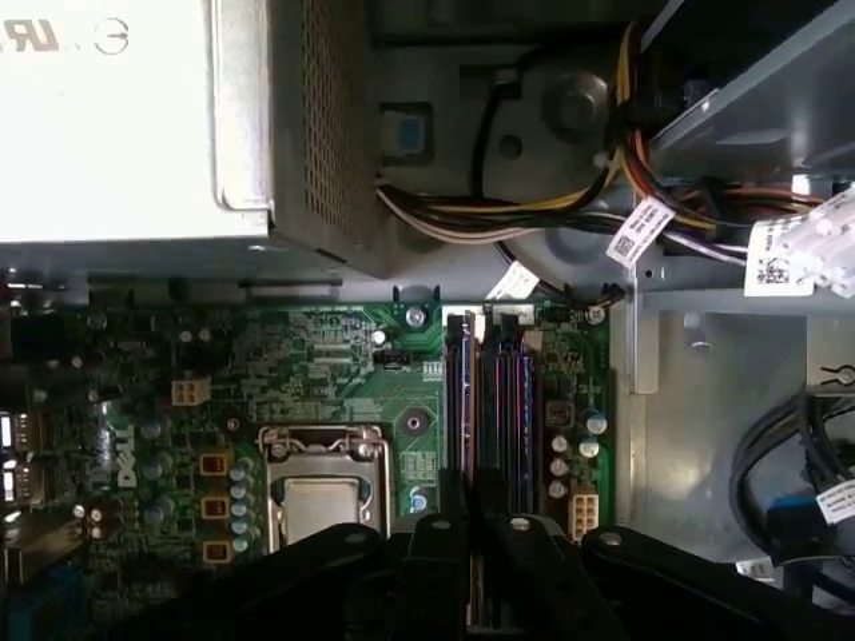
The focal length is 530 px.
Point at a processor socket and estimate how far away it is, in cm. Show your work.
Position in the image: (327, 470)
Edges: (269, 489), (389, 479)
Apparent size = √((389 − 269)² + (489 − 479)²) = 120 px
Actual size ≈ 4.9 cm
Depth = focal length × actual size ÷ apparent size = 530 × 4.9 ÷ 120 = 21.6 cm
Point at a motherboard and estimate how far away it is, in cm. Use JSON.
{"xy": [182, 441], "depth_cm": 21.9}
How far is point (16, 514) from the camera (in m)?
0.211
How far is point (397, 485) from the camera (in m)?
0.218
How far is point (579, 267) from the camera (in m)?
0.223
